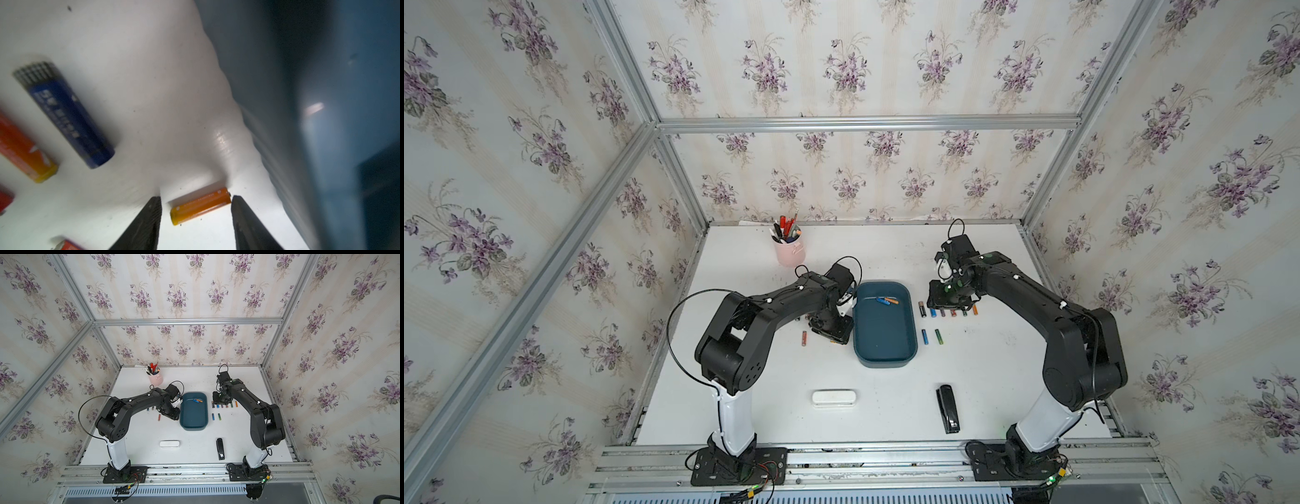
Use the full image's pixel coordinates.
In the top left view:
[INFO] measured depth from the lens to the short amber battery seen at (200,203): 10.0 cm
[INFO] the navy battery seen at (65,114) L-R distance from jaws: left 5.7 cm
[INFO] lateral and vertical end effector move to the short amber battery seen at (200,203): right 0.1 cm, then down 0.5 cm
